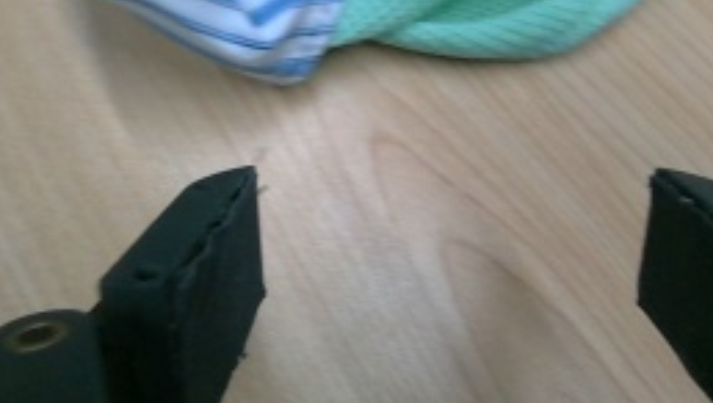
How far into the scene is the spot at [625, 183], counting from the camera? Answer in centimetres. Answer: 14.2 cm.
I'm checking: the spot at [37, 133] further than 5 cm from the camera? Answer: Yep.
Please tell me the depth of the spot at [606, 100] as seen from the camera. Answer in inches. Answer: 5.9 in.
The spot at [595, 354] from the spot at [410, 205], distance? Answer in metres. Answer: 0.052 m.
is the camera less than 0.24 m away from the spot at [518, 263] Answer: Yep.
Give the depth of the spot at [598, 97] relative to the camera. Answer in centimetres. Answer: 14.9 cm.
